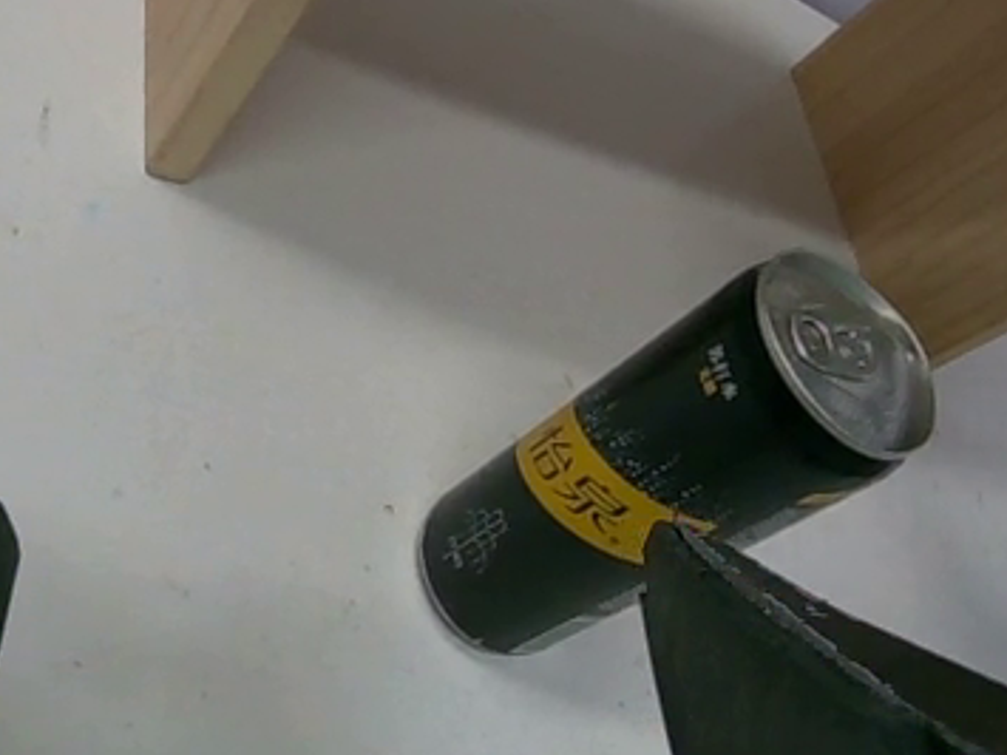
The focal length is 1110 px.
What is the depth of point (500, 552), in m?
0.307
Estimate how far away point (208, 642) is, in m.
0.298
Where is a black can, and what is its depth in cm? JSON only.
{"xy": [784, 398], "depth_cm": 23.2}
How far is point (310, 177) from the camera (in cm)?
39.2
